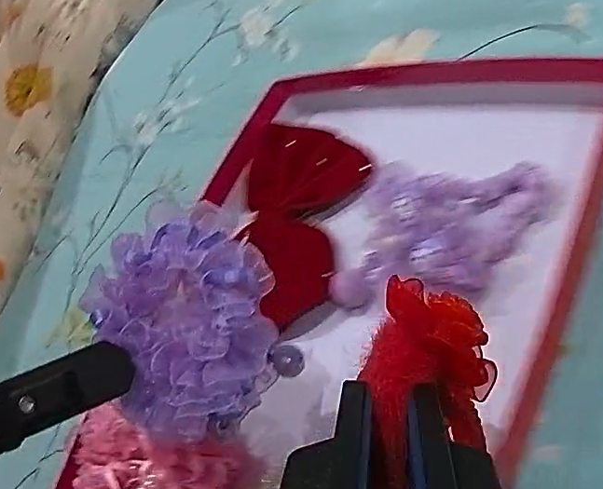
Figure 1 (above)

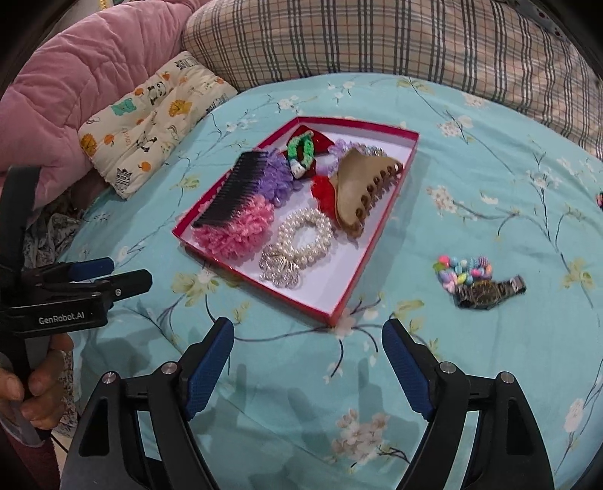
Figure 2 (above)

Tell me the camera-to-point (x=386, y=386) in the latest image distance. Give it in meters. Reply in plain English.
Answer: About 0.138 m.
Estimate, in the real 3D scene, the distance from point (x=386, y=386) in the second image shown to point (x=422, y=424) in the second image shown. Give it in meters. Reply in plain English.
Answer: That's roughly 0.042 m.
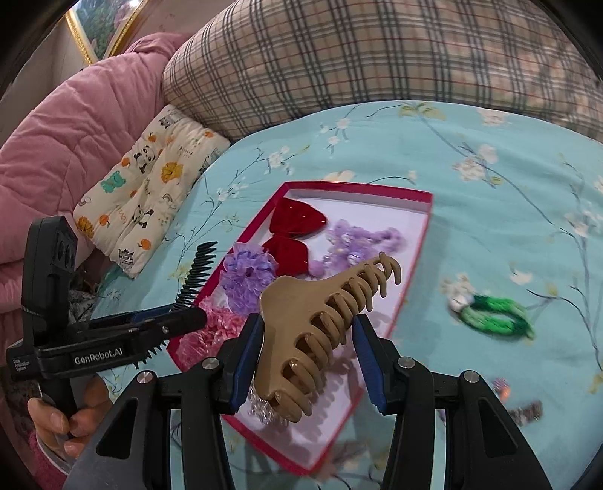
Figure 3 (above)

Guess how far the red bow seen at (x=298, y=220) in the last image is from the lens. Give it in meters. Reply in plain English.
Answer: It's roughly 0.292 m from the lens.
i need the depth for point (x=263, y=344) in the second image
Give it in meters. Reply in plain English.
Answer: Estimated at 0.173 m.
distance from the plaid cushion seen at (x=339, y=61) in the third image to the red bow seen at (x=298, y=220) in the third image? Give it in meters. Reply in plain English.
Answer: approx 0.318 m
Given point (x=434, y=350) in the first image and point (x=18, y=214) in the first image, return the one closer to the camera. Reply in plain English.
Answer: It's point (x=434, y=350) in the first image.
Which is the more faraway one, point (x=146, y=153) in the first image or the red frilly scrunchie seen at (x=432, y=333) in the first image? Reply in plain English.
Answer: That's point (x=146, y=153) in the first image.
